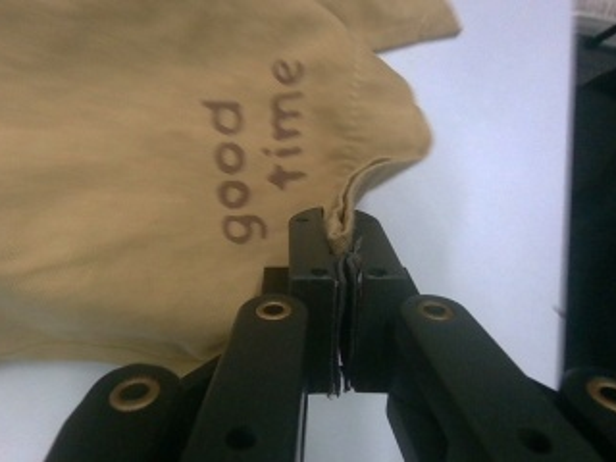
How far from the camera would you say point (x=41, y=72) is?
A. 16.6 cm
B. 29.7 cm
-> A.
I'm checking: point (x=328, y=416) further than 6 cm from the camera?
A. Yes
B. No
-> A.
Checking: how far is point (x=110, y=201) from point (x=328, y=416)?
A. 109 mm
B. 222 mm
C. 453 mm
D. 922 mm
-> A.
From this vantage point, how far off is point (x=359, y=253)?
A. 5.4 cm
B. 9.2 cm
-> B.
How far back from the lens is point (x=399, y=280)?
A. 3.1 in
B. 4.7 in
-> A.
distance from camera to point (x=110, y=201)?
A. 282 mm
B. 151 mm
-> B.
